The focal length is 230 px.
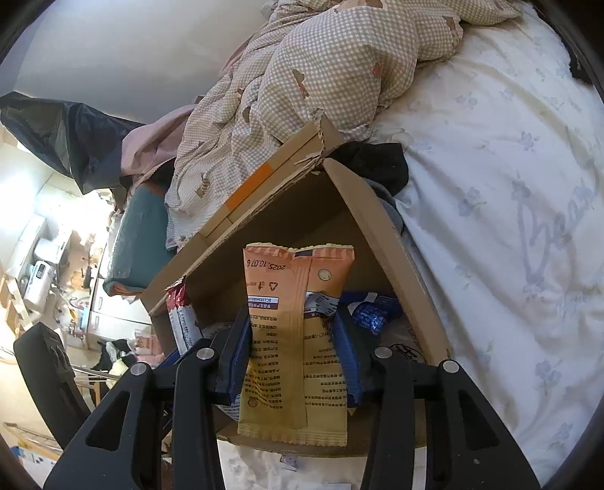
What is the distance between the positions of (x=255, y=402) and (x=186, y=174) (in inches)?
25.44

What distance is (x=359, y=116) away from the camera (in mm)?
266

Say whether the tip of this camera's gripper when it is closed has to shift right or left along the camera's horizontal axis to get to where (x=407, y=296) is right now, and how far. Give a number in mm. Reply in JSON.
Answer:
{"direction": "right", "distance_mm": 53}

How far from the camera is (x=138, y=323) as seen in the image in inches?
82.49

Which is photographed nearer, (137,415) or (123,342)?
(137,415)

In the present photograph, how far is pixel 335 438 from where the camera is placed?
86 mm

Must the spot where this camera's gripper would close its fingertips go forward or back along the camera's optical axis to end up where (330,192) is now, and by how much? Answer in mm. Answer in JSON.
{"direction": "forward", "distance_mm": 24}

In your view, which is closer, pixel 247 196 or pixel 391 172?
pixel 391 172

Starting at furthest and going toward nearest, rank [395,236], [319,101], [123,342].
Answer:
[123,342]
[319,101]
[395,236]

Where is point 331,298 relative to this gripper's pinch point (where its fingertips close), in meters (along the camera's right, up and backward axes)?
(0.017, 0.015, 0.025)

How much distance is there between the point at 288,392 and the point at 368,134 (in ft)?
1.008

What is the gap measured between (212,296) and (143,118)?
153.1cm

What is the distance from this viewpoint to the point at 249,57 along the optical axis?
0.391 metres

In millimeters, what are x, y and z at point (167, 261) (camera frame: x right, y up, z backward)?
(-386, -33, -645)

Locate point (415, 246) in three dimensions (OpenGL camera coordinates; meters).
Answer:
(0.123, 0.004, -0.209)

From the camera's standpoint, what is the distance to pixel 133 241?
572 millimetres

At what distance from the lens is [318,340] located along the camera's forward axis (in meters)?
0.103

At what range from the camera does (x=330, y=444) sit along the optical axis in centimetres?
8.5

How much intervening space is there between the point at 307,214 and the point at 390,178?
123 millimetres

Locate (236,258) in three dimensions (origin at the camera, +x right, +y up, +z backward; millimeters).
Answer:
(-49, -7, -200)

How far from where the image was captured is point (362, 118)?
26.9 centimetres

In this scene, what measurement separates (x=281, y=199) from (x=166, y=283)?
250 mm

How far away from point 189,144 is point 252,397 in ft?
2.170

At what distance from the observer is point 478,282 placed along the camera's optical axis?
0.152m

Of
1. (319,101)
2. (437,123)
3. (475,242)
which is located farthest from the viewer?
(319,101)

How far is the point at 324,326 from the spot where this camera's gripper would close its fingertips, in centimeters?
2.9

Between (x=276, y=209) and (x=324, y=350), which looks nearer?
(x=324, y=350)
